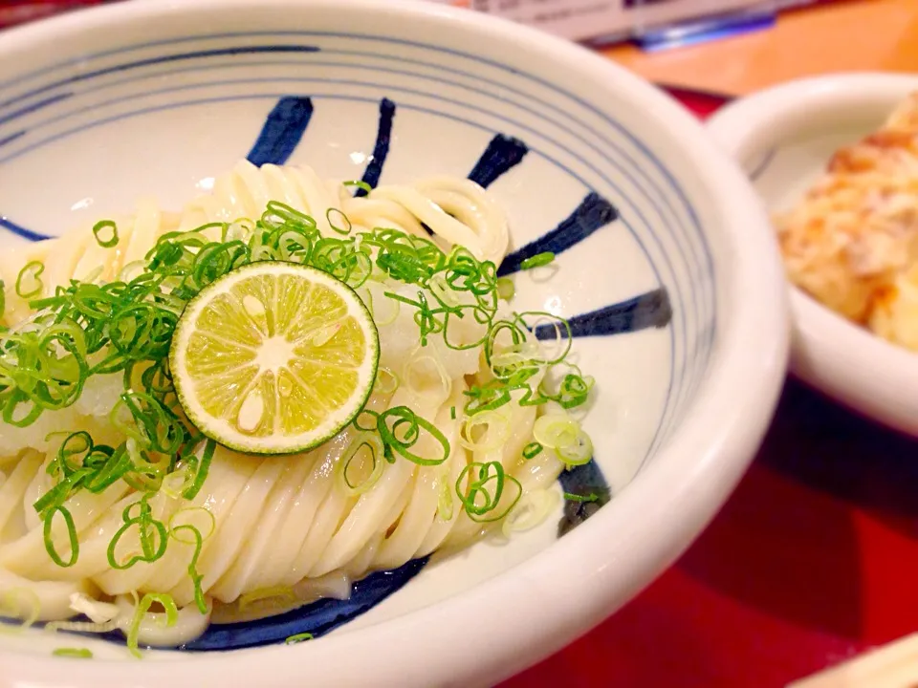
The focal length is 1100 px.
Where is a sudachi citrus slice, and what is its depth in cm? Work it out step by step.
Pixel: (274, 358)
Edges: (173, 381), (378, 333)
Size in pixels = √((378 − 173)² + (381 − 333)²) = 211 px
Actual size ≈ 3.8 cm
Depth = focal length × actual size ÷ size in pixels = 1100 × 3.8 ÷ 211 = 19.8 cm
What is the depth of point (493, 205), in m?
0.26
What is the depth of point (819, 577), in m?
0.25
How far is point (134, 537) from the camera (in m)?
0.20
